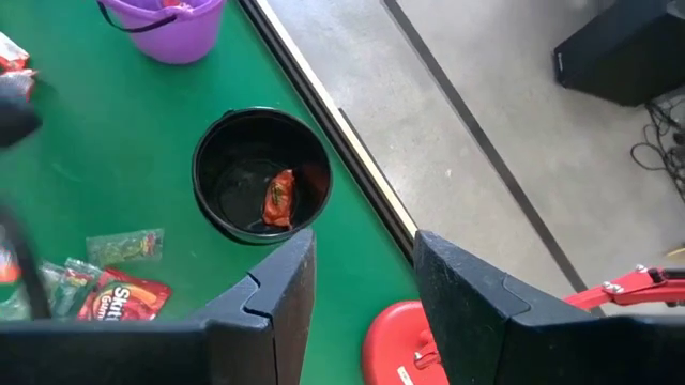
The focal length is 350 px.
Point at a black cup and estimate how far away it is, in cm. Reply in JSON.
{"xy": [258, 143], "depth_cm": 45.1}
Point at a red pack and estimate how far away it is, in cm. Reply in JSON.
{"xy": [126, 297], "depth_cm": 38.8}
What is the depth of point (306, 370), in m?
0.435
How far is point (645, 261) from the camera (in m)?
1.829
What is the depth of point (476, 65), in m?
1.853
